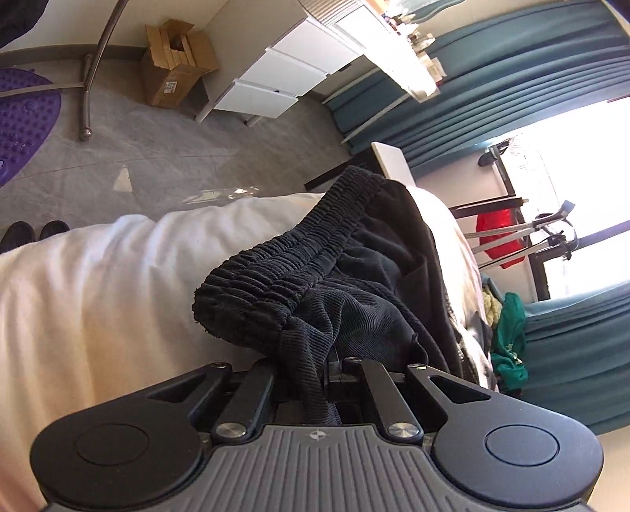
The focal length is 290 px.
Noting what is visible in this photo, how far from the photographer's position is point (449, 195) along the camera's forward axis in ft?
5.903

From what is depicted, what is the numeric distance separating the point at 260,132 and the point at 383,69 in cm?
66.5

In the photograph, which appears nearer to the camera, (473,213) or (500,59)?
(473,213)

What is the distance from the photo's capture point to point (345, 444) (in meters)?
0.056

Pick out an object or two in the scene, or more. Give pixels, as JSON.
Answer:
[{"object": "elastic waistband", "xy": [283, 256]}, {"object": "pale bed cover", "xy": [102, 292]}]

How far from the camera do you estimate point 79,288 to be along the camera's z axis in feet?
0.512

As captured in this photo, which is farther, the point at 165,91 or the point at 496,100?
the point at 496,100

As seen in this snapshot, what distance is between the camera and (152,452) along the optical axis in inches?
1.83

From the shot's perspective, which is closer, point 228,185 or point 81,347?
point 81,347

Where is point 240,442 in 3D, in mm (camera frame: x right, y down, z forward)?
(-18, 38, 57)

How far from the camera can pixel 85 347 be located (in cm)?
14.6

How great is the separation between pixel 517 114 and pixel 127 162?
2004mm

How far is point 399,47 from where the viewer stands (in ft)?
2.987

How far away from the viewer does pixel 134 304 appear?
0.596 ft

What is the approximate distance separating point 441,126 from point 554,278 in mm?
1309

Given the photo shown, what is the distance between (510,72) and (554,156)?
2.153ft

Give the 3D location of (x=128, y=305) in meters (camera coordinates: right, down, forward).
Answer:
(-0.137, 0.023, 0.178)

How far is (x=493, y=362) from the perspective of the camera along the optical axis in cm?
143.5
